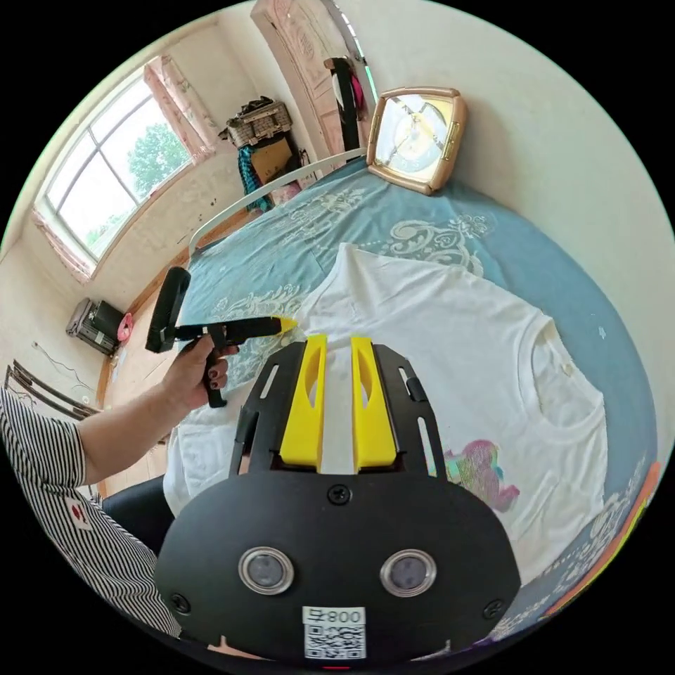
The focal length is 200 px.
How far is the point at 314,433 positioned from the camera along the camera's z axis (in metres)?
0.066

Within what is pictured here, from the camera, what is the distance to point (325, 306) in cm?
35.1

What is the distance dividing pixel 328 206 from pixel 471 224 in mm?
415

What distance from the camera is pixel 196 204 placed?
1.764 m

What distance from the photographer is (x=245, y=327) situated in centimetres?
24.5

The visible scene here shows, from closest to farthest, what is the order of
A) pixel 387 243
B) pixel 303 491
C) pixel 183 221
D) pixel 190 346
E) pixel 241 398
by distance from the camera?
pixel 303 491, pixel 190 346, pixel 241 398, pixel 387 243, pixel 183 221

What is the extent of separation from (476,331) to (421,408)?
0.254 meters

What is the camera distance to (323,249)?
429 millimetres

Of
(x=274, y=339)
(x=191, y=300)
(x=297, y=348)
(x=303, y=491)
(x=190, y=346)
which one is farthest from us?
(x=191, y=300)

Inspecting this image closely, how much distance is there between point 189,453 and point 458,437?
427 millimetres

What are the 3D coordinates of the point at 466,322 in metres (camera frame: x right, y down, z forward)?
(0.194, -0.034, 0.265)

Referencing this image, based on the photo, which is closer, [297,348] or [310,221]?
[297,348]

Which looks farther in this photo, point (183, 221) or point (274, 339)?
point (183, 221)

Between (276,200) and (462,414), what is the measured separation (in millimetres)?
2112

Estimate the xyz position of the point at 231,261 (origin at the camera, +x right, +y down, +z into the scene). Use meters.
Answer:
(-0.331, -0.252, 0.520)

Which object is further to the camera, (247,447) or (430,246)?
(430,246)

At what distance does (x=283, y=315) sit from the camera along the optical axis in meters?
0.366

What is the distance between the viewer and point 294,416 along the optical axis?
0.071 metres

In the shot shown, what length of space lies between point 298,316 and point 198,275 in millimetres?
478

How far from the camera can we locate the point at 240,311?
40.3 centimetres

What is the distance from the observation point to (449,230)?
368 millimetres

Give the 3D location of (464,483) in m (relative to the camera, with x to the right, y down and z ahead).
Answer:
(0.152, 0.169, 0.176)

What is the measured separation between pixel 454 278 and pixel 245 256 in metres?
0.543
